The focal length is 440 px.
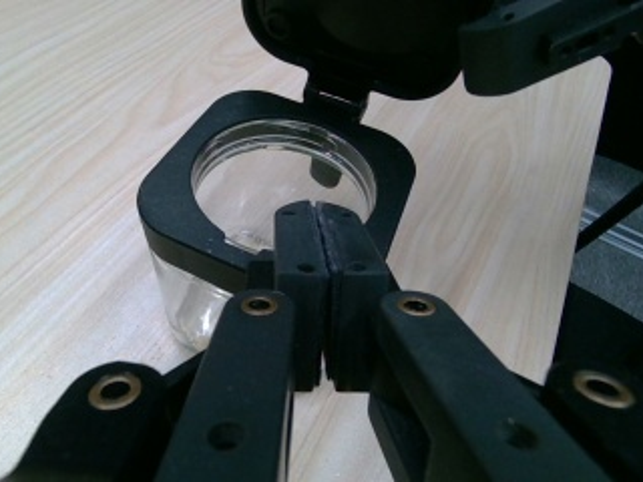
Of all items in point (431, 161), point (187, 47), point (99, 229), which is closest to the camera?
point (99, 229)

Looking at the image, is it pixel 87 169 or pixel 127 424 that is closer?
pixel 127 424

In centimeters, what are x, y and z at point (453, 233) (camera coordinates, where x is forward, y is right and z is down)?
(24.6, 7.1, -0.4)

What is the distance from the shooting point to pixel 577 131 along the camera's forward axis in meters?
0.324

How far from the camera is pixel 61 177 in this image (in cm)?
22.4

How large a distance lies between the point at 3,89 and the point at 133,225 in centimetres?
14.6

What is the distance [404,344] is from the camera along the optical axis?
2.59 inches

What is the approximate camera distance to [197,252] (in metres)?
0.110

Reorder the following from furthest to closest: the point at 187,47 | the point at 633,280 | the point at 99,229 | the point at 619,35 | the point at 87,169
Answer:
the point at 633,280 > the point at 187,47 > the point at 87,169 > the point at 99,229 > the point at 619,35

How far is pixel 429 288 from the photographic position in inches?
8.73

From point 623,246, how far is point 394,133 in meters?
1.122

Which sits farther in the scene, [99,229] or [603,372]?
[99,229]

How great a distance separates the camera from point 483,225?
0.254 meters

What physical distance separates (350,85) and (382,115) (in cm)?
15.3

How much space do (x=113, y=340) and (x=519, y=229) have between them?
0.220 m

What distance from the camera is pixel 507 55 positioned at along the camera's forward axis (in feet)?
0.394

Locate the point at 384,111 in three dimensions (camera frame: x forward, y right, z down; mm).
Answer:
(305, 43, -89)

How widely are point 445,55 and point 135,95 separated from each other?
215mm

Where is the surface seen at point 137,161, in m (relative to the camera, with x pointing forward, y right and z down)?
(0.241, -0.105, -0.045)

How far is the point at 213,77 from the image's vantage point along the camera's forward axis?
29.9 cm

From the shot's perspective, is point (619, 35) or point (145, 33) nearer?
point (619, 35)

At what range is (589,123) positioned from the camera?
0.332m

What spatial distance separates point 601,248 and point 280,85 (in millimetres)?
1112
